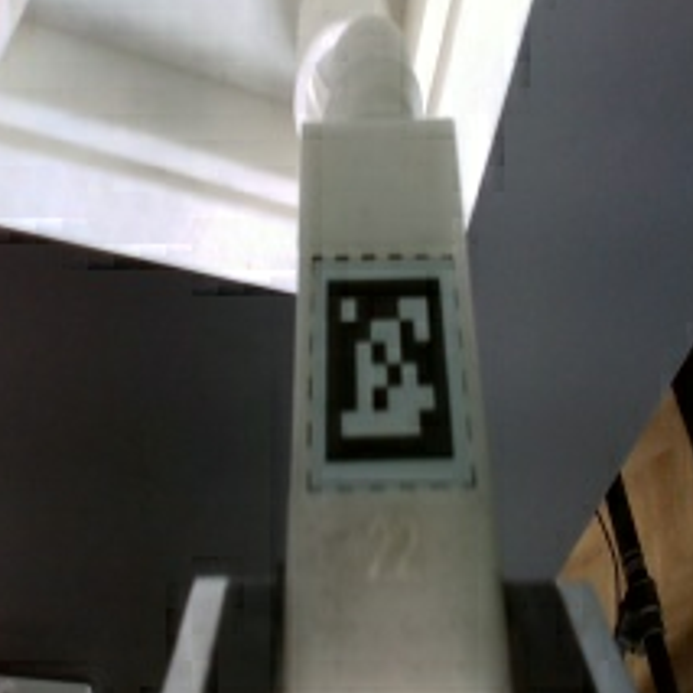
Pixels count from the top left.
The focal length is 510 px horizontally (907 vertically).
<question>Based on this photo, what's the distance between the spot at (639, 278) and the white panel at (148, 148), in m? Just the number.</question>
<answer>0.215</answer>
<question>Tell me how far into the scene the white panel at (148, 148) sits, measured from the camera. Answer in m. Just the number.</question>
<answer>0.169</answer>
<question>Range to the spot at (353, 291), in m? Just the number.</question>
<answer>0.081</answer>
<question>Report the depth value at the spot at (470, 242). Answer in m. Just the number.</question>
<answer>0.227</answer>
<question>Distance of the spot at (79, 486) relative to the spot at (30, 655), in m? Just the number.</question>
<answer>0.137</answer>
